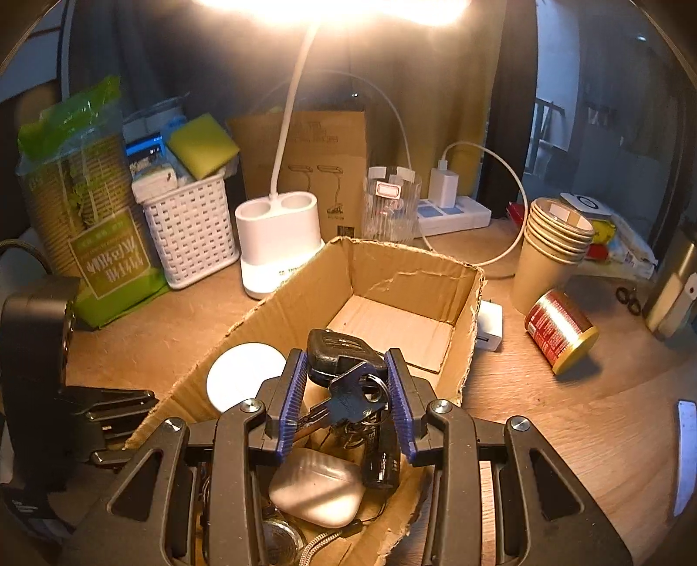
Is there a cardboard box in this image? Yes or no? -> yes
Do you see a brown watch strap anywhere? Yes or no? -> no
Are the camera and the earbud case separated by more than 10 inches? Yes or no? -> no
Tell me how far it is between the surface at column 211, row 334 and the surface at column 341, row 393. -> Going straight from the surface at column 211, row 334 to the surface at column 341, row 393 covers 7.1 inches.
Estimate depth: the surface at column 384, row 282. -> Relative to the camera, the surface at column 384, row 282 sits at a depth of 9.6 inches.
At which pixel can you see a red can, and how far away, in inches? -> column 559, row 330, 6.7 inches
